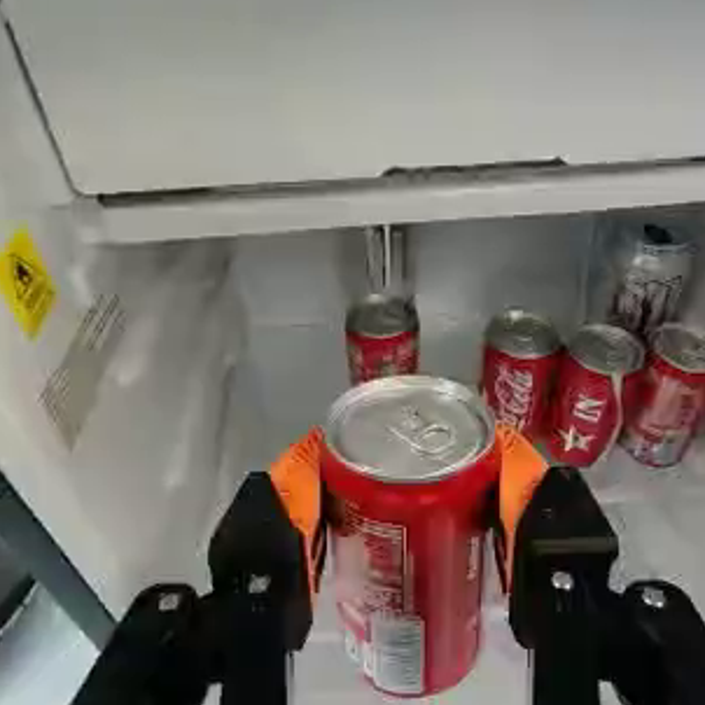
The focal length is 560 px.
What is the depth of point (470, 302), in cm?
61.3
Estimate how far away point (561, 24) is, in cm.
20.4
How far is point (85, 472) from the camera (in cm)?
23.6
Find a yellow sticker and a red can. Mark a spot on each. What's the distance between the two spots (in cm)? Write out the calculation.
Yellow sticker: at (24, 283), depth ~ 20.1 cm
Red can: at (412, 577), depth ~ 14.6 cm
Offset in the image plane ~ 16.3 cm
Depth offset = 20.1 - 14.6 = 5.5 cm
Straight-line distance = sqrt(offset in the image plane**2 + depth offset**2) = sqrt(16.3**2 + 5.5**2) = 17.2 cm
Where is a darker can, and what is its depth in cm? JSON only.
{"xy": [652, 278], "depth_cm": 40.6}
